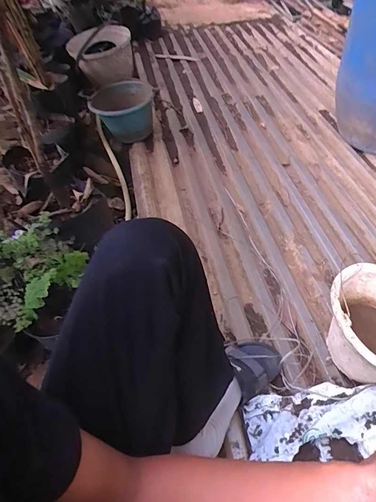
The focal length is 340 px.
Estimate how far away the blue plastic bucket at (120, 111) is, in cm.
134.8
